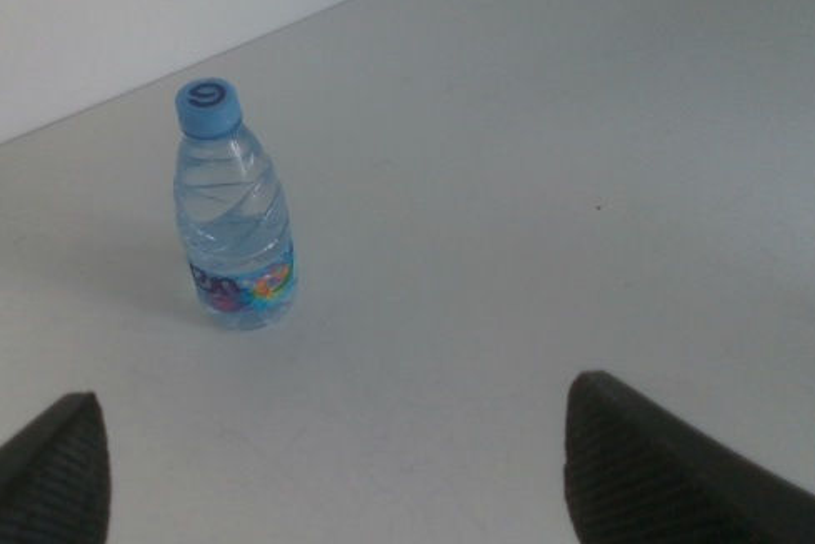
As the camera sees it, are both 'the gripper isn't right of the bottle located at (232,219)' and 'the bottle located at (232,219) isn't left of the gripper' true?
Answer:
no
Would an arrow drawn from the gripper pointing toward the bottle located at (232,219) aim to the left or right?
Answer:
left
